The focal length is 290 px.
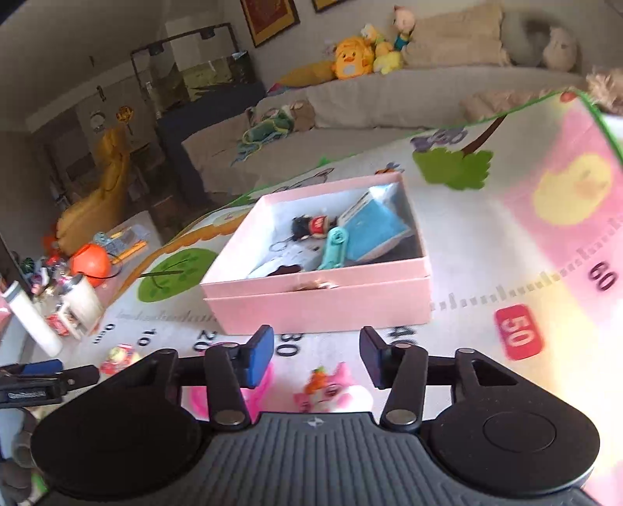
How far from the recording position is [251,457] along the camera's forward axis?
0.146 ft

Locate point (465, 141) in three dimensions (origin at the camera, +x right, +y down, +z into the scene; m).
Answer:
(0.324, -0.264, 0.529)

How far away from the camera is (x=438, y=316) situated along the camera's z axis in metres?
0.234

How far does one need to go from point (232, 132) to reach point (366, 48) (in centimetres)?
120.1

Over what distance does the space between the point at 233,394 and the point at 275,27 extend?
242.3 cm

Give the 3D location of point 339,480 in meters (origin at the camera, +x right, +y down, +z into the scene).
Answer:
(0.004, 0.037, 0.039)

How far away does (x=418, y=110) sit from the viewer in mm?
1036

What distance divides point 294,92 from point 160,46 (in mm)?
1474

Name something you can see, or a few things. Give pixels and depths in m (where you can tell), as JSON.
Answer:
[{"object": "scoop", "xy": [251, 401]}, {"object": "pink open box", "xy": [319, 304], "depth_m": 0.232}, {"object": "white bottle", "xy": [33, 319]}]

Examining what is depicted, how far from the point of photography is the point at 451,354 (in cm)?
20.1

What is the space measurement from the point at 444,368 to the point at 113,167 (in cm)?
238.4

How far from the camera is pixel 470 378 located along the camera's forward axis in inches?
2.75

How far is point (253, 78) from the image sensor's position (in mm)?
2181

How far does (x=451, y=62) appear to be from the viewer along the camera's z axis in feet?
2.673

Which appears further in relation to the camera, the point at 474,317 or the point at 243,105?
the point at 243,105

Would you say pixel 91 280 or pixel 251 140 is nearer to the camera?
pixel 91 280

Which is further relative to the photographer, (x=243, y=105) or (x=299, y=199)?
(x=243, y=105)

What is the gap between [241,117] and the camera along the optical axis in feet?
6.603
